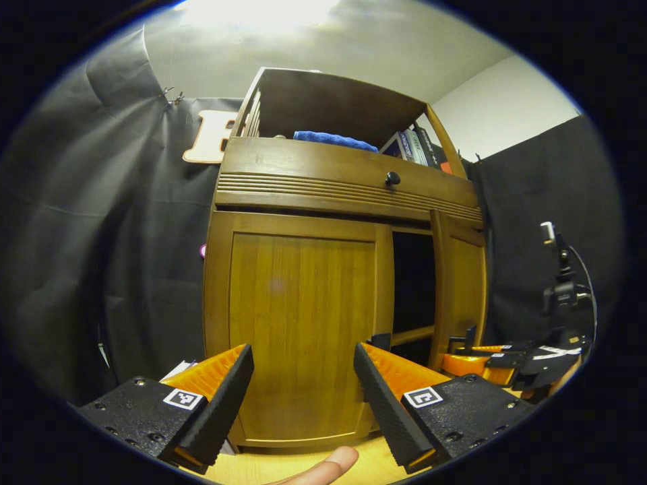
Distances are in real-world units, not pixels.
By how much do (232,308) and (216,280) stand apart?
4.5 cm

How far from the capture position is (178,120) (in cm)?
58.3

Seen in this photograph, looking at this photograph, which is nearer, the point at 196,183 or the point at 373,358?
the point at 373,358

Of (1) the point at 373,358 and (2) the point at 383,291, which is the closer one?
(1) the point at 373,358

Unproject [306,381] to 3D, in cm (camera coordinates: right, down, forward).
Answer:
(-1.9, 22.4, 24.6)

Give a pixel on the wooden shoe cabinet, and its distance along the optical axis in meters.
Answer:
(344,269), 0.295 meters

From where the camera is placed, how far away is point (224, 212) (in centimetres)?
26.2

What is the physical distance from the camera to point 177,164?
1.895 feet

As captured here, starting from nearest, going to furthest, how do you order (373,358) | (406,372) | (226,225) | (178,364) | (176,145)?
(406,372) → (373,358) → (226,225) → (178,364) → (176,145)

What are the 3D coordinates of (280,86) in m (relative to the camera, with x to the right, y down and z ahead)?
(-0.116, -0.553, 0.493)

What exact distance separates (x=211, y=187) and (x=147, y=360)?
26.69 inches

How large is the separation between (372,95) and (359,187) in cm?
50.8

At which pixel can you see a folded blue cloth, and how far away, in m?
(334, 140), 0.387 m

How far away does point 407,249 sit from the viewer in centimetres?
34.4

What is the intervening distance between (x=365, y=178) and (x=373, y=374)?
0.321 m

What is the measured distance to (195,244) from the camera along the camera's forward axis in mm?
579

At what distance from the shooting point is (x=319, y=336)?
0.266 meters

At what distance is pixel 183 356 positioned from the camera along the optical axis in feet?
1.574

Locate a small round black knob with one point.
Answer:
(392, 178)

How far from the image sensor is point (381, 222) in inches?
13.21
